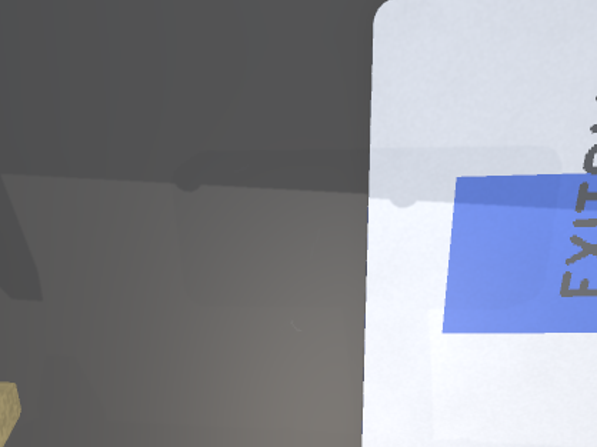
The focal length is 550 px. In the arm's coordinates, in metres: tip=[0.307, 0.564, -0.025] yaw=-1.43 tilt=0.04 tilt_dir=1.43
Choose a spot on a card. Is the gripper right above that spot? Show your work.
Card: at (516, 229)
Where the gripper would land: (338, 351)
Error right in the image ≈ 0.028 m
Error up in the image ≈ 0.026 m
Image right, in the arm's axes = (cos(yaw), sin(yaw)) = (cos(-1.43), sin(-1.43)) = (0.140, -0.990)
Image up, in the arm's axes = (-sin(yaw), cos(yaw)) = (0.990, 0.140)
Move = error right · image right + error up · image up = 0.028 · (0.140, -0.990) + 0.026 · (0.990, 0.140) = (0.030, -0.024) m
New position = tip + move = (0.307, 0.564) + (0.030, -0.024) = (0.337, 0.540) m
Length of the move = √(0.030² + (-0.024)²) = 0.038 m
Lined up (within 0.02 m)? 0.038 ≥ 0.02, so no
